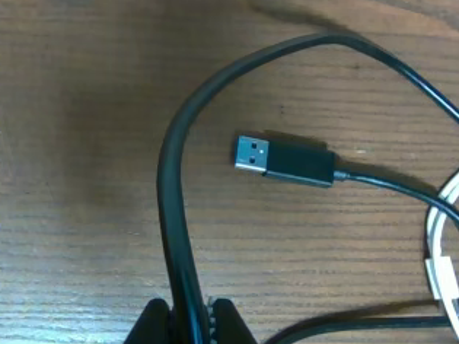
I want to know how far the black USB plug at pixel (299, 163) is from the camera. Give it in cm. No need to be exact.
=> 19 cm
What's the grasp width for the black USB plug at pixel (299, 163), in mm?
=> 16 mm
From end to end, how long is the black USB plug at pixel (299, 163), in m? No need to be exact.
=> 0.04 m
